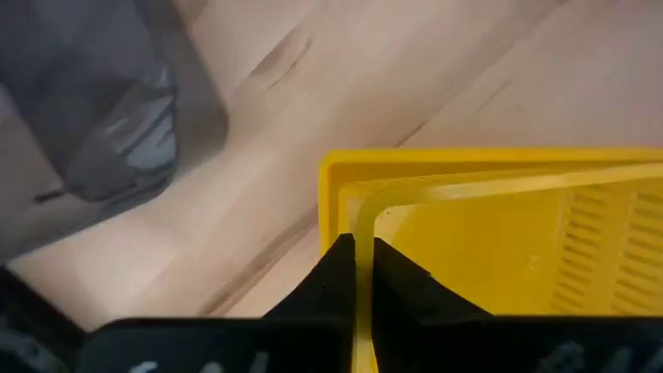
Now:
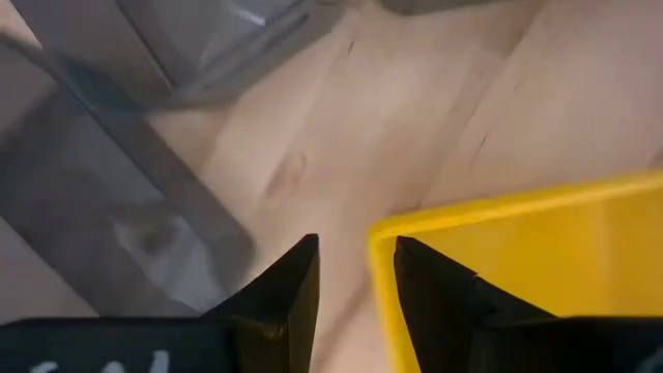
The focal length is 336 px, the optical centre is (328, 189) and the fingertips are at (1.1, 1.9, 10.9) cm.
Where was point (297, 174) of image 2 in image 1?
[296, 59]
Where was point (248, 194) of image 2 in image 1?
[237, 66]
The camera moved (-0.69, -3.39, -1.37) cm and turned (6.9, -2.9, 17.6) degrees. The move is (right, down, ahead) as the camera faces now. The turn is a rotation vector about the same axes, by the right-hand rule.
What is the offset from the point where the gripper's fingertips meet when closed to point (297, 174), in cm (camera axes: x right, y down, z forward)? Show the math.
Match in image 1: (296, 59)
Lens distortion: small
Without the rotation = (296, 59) rotated by (-6.9, 2.9, -17.6) degrees = (284, 116)
Disparity in y = 116 - 174 = -58 px
Pixels from centre = 116 - 189 = -73 px
Depth = (focal length * move down - pixels from centre * move ahead) / disparity = (336 * (-3.39) - (-73) * (-1.37)) / (-58) = (-1139.04 - 100.01) / (-58) = -1239.05 / (-58) = 21.4 cm
Right of the camera = (x - centre x) * depth / focal length = (297 - 328) * 21.4 / 336 = -2.0 cm
Down from the camera = (y - centre y) * depth / focal length = (174 - 189) * 21.4 / 336 = -1.0 cm
From the fingertips = (right, down, depth) - fingertips = (-2.0, -1.0, 21.4) - (1.1, 1.9, 10.9) = (-3.1, -2.9, 10.5) cm
Would closing now pinch that exact spot? no
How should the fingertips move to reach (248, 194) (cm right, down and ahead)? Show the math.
Match in image 1: (237, 66)
Lens distortion: small
Without the rotation = (237, 66) rotated by (-6.9, 2.9, -17.6) degrees = (232, 140)
Disparity in y = 140 - 194 = -54 px
Pixels from centre = 140 - 189 = -49 px
Depth = (focal length * move down - pixels from centre * move ahead) / disparity = (336 * (-3.39) - (-49) * (-1.37)) / (-54) = (-1139.04 - 67.13) / (-54) = -1206.17 / (-54) = 22.3 cm
Right of the camera = (x - centre x) * depth / focal length = (248 - 328) * 22.3 / 336 = -5.3 cm
Down from the camera = (y - centre y) * depth / focal length = (194 - 189) * 22.3 / 336 = 0.3 cm
From the fingertips = (right, down, depth) - fingertips = (-5.3, 0.3, 22.3) - (1.1, 1.9, 10.9) = (-6.4, -1.6, 11.4) cm
Would closing now pinch that exact spot? no
